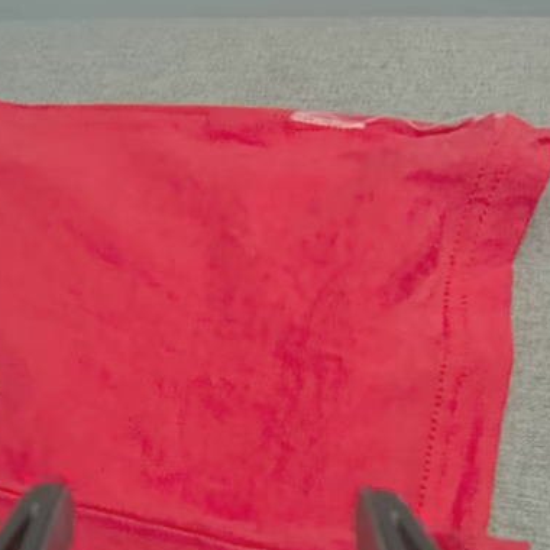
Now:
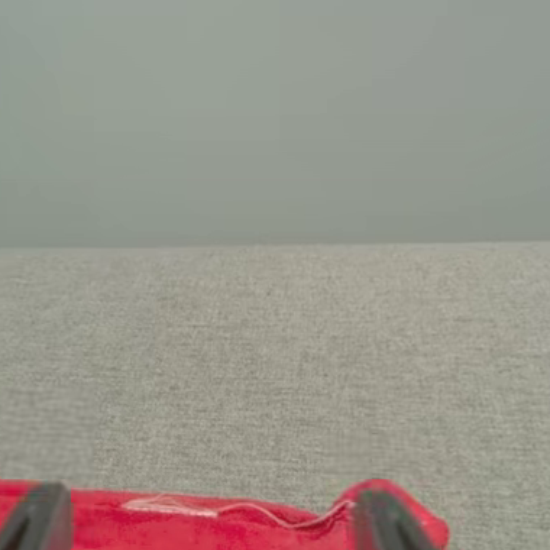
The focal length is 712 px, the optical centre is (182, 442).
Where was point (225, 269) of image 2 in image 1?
[337, 42]
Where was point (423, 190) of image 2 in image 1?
out of view
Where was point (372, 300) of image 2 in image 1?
[491, 77]
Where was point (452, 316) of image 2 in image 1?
out of view
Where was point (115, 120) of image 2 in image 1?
out of view
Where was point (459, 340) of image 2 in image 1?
out of view
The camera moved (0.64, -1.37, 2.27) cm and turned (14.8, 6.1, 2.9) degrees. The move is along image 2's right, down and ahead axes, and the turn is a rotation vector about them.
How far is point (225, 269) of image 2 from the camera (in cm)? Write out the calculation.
Match in image 1: (337, 42)
Lens distortion: too large to triangulate
Depth by eye ≈ 32.0 cm
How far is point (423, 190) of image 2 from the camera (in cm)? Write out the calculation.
Match in image 1: out of view, so can't triangulate
Depth by eye ≈ 50.9 cm
